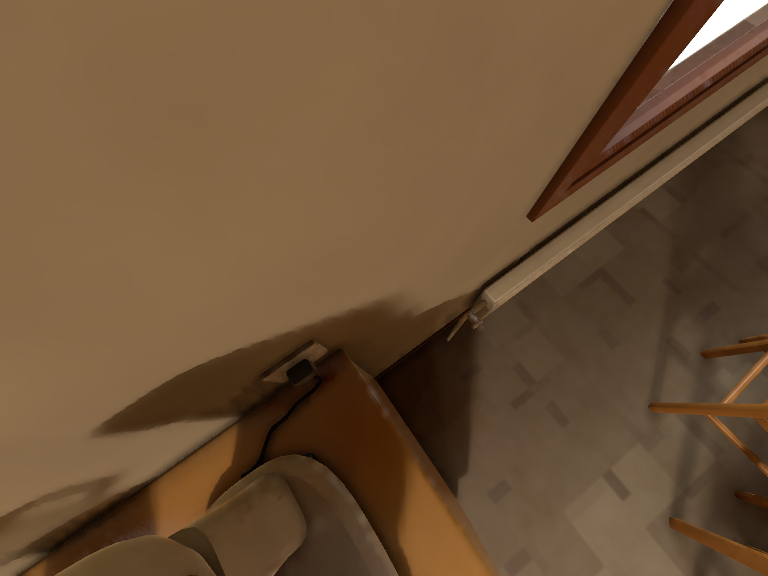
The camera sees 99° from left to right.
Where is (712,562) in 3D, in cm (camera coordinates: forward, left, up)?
(113.9, -115.1, -96.2)

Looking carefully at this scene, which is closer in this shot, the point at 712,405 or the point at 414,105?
the point at 414,105

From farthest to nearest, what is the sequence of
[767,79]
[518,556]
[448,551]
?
[767,79] → [518,556] → [448,551]

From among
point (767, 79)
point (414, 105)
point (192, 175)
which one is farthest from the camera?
point (767, 79)

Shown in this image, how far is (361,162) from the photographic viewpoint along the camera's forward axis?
215mm

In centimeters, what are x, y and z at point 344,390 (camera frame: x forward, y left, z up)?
(54.5, 6.6, -17.2)

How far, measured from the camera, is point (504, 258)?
0.92 metres

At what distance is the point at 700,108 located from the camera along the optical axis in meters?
0.90

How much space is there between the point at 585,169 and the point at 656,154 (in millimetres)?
833

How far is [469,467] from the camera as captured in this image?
4.176 ft

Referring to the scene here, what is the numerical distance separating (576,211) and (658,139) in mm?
260

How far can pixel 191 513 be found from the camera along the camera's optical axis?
0.50 meters

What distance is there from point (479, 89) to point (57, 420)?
388mm

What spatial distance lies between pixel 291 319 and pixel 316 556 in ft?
1.13

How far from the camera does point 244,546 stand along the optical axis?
1.069 feet

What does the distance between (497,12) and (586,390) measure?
150.6 cm

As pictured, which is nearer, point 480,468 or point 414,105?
point 414,105

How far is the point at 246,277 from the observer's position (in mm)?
240

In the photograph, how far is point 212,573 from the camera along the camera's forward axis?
0.880 feet

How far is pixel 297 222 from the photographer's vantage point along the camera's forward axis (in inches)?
8.83

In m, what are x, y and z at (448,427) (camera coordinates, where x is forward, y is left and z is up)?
(1.323, -0.262, -0.568)

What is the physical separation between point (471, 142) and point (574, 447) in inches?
55.76

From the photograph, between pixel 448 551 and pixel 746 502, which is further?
pixel 746 502
